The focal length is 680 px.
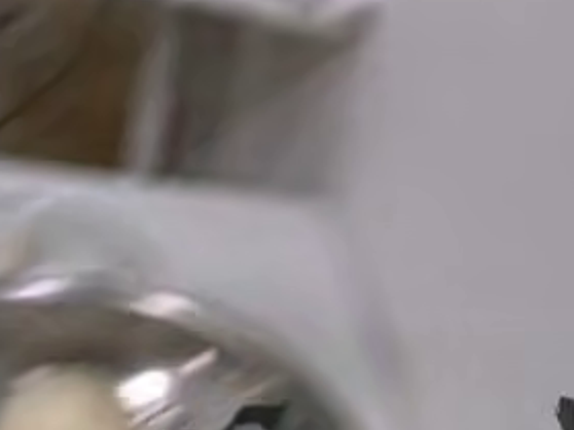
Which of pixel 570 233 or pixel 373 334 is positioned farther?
pixel 373 334

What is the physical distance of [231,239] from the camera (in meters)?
0.813

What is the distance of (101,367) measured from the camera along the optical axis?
1.346ft

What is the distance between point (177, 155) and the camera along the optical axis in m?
1.523

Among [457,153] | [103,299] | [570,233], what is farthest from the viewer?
[457,153]

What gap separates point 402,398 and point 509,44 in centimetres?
35.6

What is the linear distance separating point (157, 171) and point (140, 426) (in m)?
1.187

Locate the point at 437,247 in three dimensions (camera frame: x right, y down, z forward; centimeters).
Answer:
(14.5, 3.2, 63.6)

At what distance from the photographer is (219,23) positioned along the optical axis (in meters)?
1.329

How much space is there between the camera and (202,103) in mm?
1450

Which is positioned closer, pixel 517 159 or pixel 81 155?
pixel 517 159

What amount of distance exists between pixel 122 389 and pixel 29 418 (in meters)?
0.049

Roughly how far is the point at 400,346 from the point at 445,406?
0.105 metres

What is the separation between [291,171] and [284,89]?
0.548 feet

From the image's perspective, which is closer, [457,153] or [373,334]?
[457,153]

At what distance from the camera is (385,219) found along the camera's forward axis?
2.464ft

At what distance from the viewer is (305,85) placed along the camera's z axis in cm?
106.0

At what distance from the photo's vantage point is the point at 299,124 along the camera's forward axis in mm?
1069

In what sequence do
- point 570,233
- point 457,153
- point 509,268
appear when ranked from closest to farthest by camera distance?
point 570,233, point 509,268, point 457,153

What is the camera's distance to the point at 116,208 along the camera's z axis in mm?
800

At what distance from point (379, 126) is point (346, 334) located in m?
0.246

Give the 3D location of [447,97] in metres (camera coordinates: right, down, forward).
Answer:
(0.159, -0.116, 0.655)

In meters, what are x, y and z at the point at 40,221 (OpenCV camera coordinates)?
(-0.251, 0.008, 0.750)
